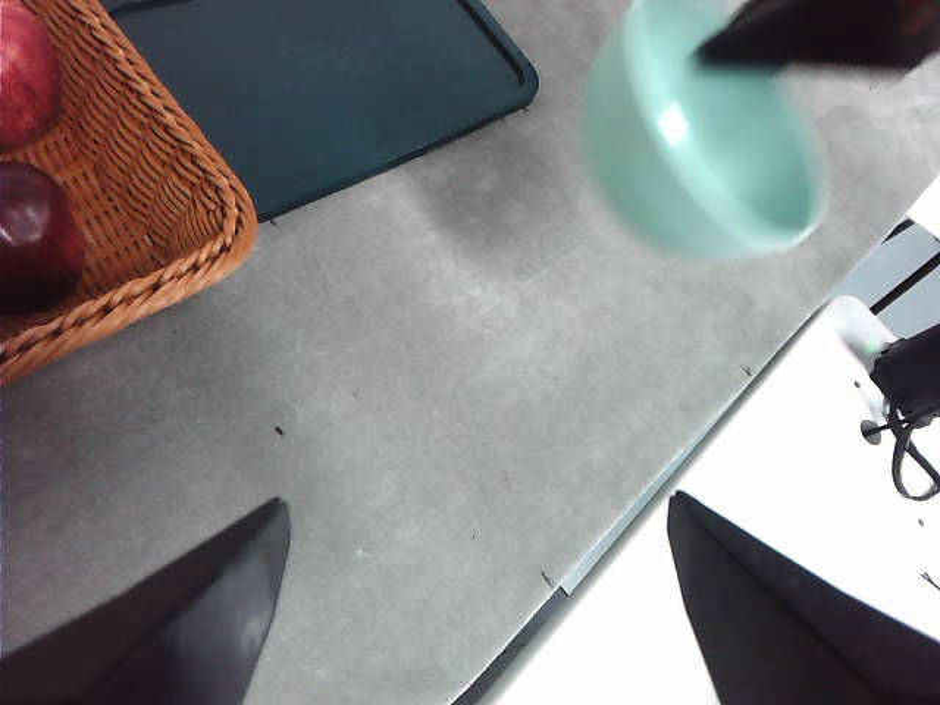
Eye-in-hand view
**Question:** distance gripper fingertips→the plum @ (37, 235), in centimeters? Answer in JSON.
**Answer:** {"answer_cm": 24.6}

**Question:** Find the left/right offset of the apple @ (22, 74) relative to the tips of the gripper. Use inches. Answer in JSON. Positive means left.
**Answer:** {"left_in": 7.8}

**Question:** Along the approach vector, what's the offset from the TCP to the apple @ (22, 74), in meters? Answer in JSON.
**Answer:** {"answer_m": 0.204}

